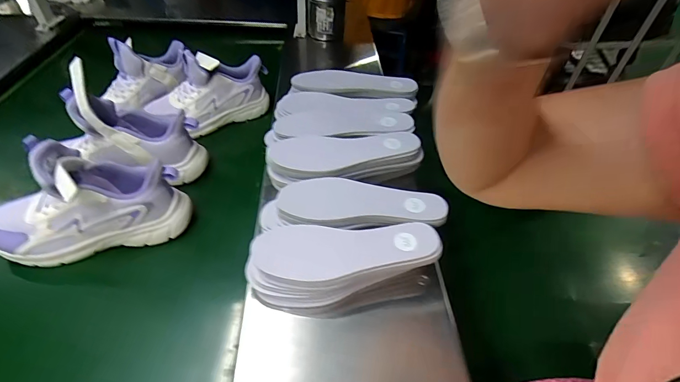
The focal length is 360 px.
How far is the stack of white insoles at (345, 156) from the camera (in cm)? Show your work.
Edges: (266, 164), (423, 153)
Physical size ≈ 23.6 cm
Size in the image = √((423 − 266)² + (164 − 153)²) = 157 px
Depth = focal length × physical size / size in the image = 360 × 23.6 / 157 = 54.1 cm
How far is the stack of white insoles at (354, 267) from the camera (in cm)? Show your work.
Edges: (247, 261), (440, 257)
Physical size ≈ 23.1 cm
Size in the image = √((440 − 247)² + (261 − 257)²) = 193 px
Depth = focal length × physical size / size in the image = 360 × 23.1 / 193 = 43.1 cm
